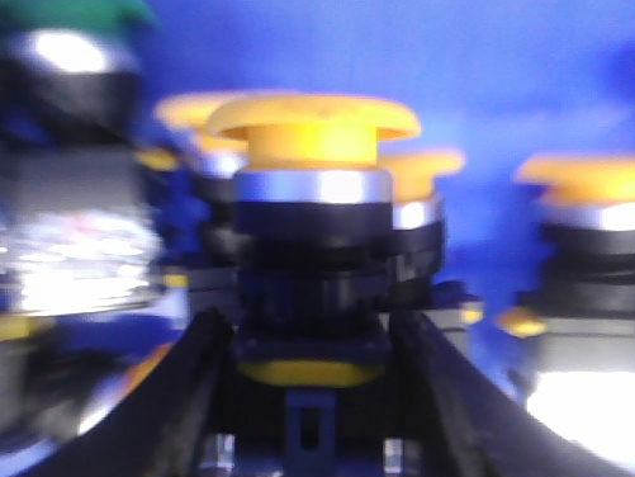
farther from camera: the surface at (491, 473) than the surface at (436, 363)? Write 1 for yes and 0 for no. 0
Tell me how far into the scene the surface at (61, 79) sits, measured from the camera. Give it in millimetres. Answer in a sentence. As far as I can tell, the surface at (61, 79) is 165 mm from the camera.
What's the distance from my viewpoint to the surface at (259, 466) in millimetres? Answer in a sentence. Along the camera's viewing axis, the surface at (259, 466) is 107 mm out.
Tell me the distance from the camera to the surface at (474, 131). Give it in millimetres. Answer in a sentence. In camera coordinates, the surface at (474, 131) has a depth of 192 mm.
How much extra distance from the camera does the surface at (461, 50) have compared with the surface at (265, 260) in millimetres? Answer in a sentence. The surface at (461, 50) is farther from the camera than the surface at (265, 260) by 83 mm.
